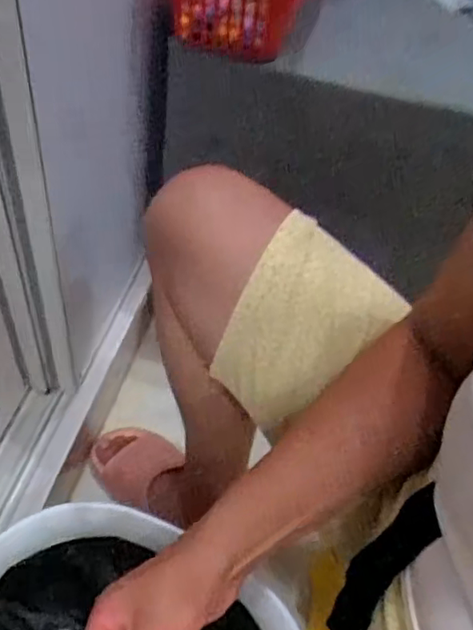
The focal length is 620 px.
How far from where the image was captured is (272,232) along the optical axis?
49.3 centimetres

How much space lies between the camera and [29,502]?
647 mm

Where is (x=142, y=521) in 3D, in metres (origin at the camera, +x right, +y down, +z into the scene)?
(-0.074, 0.161, 0.473)

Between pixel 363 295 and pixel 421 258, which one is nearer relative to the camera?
pixel 363 295

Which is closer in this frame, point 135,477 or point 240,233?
point 240,233

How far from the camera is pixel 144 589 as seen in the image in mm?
381

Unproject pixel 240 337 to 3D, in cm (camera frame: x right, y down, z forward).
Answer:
(0.2, 1.8, 48.5)

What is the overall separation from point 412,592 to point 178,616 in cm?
14.0

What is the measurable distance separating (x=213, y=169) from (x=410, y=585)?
1.092 feet

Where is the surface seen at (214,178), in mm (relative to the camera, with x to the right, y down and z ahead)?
(-18, -109, 504)

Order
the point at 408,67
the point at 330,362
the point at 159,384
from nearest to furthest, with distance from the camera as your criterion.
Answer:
the point at 330,362, the point at 408,67, the point at 159,384

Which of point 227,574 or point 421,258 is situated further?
point 421,258

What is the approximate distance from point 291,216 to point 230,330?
102mm

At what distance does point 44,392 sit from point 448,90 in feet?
1.831

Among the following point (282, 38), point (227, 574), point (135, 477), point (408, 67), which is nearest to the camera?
point (227, 574)

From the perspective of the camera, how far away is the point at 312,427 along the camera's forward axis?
1.405 ft

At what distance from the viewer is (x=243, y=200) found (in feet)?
1.637

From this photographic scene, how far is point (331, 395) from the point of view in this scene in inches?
17.41

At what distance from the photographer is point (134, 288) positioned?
2.630 ft

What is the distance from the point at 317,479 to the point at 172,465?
378 millimetres

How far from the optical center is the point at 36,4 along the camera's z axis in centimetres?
48.0

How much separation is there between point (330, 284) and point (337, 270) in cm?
1.4

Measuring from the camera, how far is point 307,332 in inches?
18.63
